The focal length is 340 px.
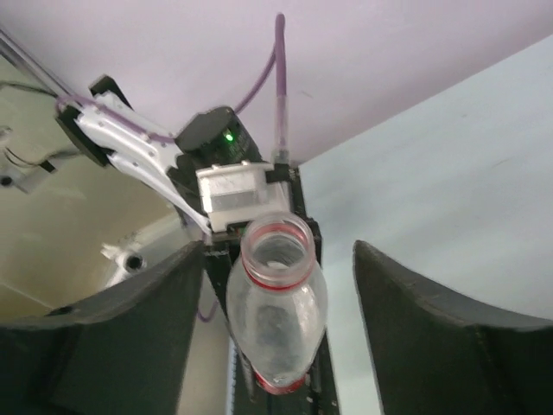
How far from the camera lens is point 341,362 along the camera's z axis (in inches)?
16.83

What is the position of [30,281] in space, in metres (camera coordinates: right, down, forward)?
(-0.999, 0.287, 1.336)

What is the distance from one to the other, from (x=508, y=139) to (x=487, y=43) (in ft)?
0.922

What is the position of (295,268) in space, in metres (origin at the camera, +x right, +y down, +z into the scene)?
(0.006, 0.026, 0.148)

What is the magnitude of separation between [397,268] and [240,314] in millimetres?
104

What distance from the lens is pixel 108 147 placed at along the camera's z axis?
455 mm

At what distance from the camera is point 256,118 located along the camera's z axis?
2.493ft

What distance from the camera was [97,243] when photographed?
1121mm

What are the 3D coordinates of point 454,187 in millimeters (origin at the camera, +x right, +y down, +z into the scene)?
(265, -34, 512)

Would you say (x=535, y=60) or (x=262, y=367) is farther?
(x=535, y=60)

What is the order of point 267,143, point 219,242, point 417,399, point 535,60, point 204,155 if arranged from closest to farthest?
point 417,399
point 219,242
point 204,155
point 535,60
point 267,143

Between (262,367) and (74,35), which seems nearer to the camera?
(262,367)

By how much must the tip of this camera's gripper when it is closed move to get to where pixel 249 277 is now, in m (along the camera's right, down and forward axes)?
(-0.013, 0.014, 0.006)

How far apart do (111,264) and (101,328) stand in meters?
0.998

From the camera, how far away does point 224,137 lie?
27.8 centimetres

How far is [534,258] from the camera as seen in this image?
0.387 meters

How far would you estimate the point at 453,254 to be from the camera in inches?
17.45

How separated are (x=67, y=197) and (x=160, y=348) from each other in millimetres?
1084

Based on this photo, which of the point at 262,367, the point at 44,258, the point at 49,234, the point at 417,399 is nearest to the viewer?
the point at 417,399

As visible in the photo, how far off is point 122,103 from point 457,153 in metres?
0.518

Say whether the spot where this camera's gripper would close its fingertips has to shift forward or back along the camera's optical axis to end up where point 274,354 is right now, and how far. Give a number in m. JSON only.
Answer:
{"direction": "forward", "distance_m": 0.037}

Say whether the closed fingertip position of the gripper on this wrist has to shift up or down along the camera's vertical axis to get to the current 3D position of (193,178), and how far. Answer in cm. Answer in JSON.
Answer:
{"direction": "up", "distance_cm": 5.1}

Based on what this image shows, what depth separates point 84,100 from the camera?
44.6 cm

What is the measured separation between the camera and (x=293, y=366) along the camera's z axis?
0.638 ft

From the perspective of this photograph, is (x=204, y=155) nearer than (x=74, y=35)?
Yes

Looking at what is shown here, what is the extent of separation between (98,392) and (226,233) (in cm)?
19.1

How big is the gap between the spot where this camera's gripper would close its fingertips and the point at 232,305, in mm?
62
